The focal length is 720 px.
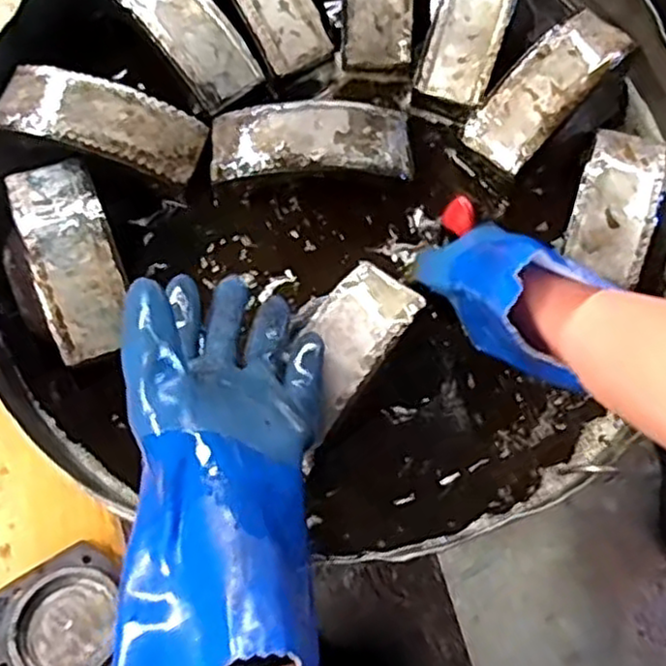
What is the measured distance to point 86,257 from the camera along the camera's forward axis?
1.725ft

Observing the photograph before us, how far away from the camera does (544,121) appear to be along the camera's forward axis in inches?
21.92

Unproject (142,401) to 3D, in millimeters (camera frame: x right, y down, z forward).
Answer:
(-95, 34, 368)

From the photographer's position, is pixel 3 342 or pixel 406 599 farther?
pixel 406 599

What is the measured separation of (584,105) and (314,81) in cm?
22.8

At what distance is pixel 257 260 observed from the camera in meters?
0.591

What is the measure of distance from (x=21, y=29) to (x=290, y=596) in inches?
19.97

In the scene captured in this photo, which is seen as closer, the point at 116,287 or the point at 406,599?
the point at 116,287

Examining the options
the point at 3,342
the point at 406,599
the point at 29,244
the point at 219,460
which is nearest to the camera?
the point at 219,460

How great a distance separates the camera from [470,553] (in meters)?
0.845

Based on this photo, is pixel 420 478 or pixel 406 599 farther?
pixel 406 599

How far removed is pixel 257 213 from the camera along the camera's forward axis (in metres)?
0.599

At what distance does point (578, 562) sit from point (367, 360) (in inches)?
19.94

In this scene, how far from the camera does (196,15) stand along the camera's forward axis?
0.581 metres

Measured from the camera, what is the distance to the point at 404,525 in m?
0.535

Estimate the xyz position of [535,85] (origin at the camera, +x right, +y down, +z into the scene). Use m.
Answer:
(0.162, -0.198, 0.561)

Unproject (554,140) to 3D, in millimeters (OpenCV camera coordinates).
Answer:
(179, -156, 570)

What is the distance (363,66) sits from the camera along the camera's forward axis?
60.7cm

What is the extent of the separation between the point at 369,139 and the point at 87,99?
0.220 meters

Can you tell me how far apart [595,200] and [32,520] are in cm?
76.7

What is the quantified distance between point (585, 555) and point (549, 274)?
0.532m

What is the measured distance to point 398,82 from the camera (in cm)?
62.3

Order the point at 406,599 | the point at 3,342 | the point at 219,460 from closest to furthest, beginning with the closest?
the point at 219,460, the point at 3,342, the point at 406,599
